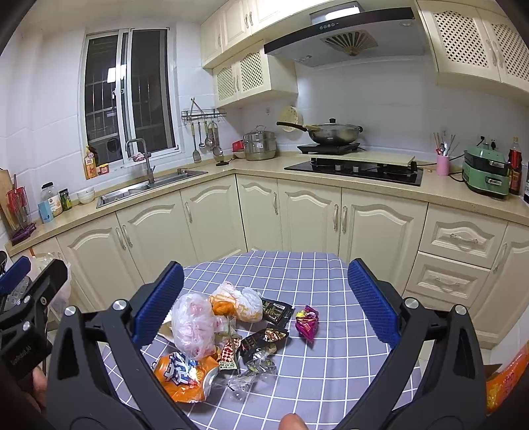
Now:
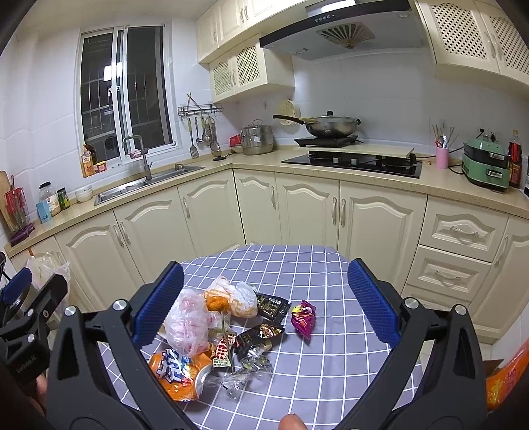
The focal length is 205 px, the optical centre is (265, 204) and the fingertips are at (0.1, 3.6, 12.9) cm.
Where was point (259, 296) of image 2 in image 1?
[264, 301]
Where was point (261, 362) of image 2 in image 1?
[267, 365]
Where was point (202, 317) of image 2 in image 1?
[209, 321]
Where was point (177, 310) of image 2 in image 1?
[184, 314]
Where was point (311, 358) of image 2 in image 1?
[314, 361]
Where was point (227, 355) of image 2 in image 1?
[233, 358]
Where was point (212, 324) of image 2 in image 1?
[218, 329]
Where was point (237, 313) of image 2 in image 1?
[242, 317]
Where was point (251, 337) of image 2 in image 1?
[256, 341]
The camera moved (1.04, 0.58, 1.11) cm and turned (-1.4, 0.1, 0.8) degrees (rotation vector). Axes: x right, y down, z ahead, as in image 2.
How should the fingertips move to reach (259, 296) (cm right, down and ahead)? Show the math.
Match in image 1: (264, 301)
Lens distortion: small
Corrected for the turn = (264, 301) rotated by (1.4, -0.1, -0.8) degrees = (265, 295)
Parallax in x = 265 - 259 = 6 px, too small to triangulate
Depth ~ 34.4 cm
Right of the camera ~ -1.1 cm
Down from the camera ~ 16.6 cm
From the fingertips = (right, down, depth) - fingertips = (-1.1, 16.6, 34.4) - (0.1, 3.6, 12.9) = (-1.2, 13.0, 21.5) cm
Between the fingers? no
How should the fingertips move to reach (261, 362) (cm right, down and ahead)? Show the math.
Match in image 1: (267, 365)
Lens distortion: too large to triangulate
Depth ~ 21.7 cm
Right of the camera ~ -0.6 cm
Down from the camera ~ 21.6 cm
From the fingertips = (right, down, depth) - fingertips = (-0.6, 21.6, 21.7) - (0.1, 3.6, 12.9) = (-0.7, 18.0, 8.8) cm
Between the fingers? no
